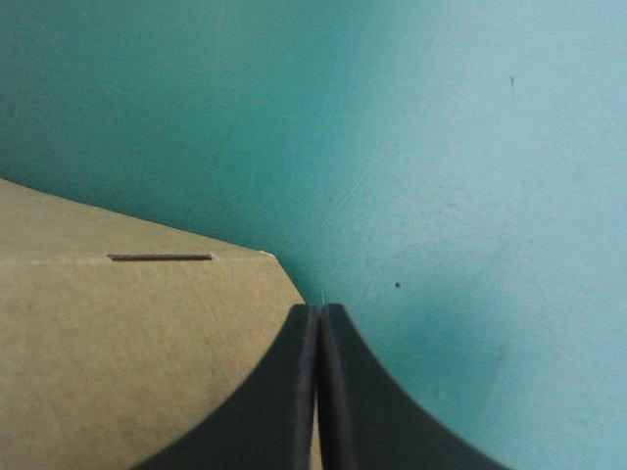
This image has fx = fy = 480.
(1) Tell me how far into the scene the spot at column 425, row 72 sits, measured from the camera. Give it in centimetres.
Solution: 28.3 cm
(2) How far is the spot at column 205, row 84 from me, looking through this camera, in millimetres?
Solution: 318 mm
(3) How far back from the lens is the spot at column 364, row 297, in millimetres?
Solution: 270 mm
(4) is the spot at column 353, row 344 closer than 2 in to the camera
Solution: no
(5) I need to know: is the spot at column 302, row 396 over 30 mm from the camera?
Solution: yes
